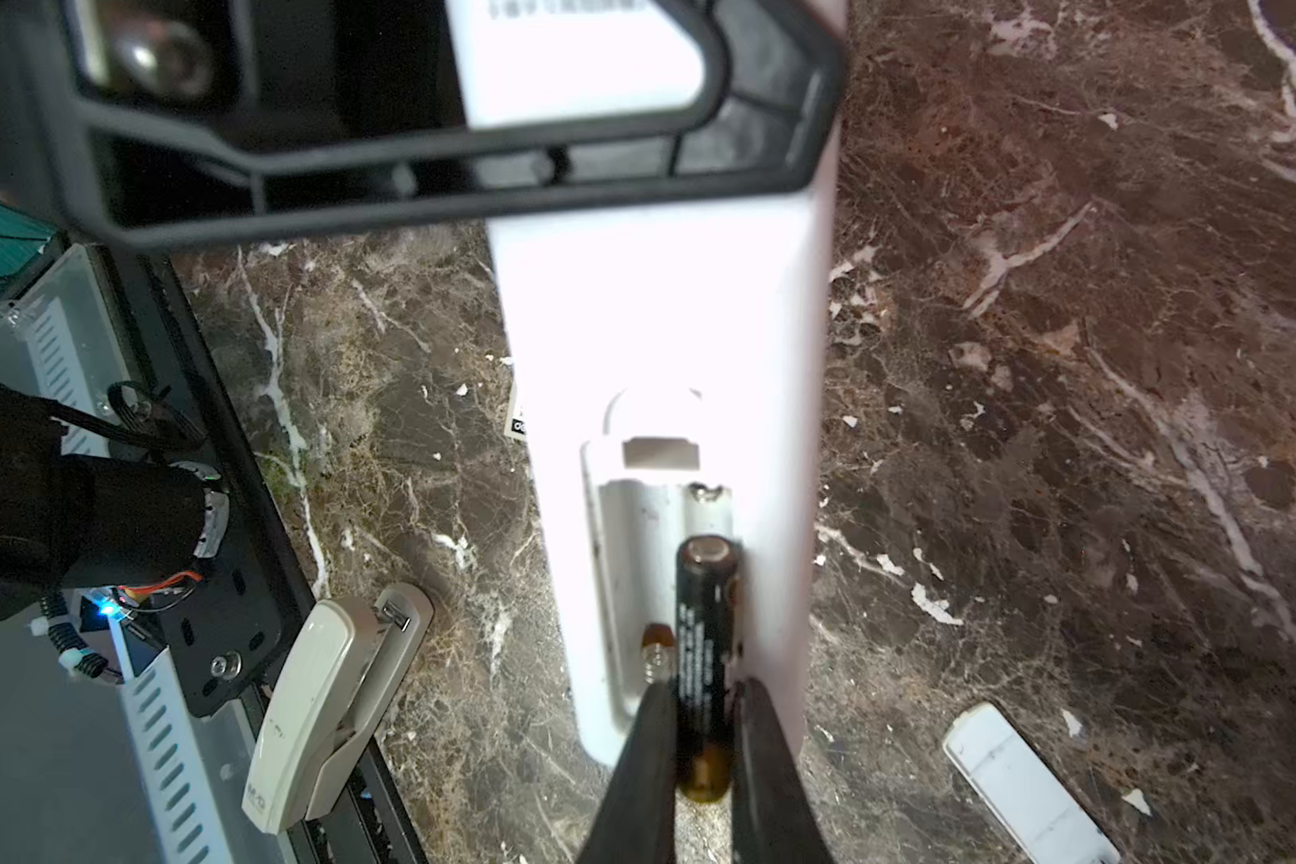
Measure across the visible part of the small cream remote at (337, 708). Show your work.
Real span ≈ 5.1 cm
Endpoints: (278, 677), (375, 728)
Span in the image = √((375 - 278)² + (728 - 677)²) = 110 px
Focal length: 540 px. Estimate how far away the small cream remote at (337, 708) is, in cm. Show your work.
Depth = focal length · real span / span in the image = 540 · 5.1 / 110 = 25.0 cm
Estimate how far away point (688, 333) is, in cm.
7.5
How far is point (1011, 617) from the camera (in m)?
0.21
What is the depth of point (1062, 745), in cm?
19.8
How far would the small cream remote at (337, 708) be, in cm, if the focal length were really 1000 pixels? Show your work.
Depth = focal length · real span / span in the image = 1000 · 5.1 / 110 = 46.4 cm
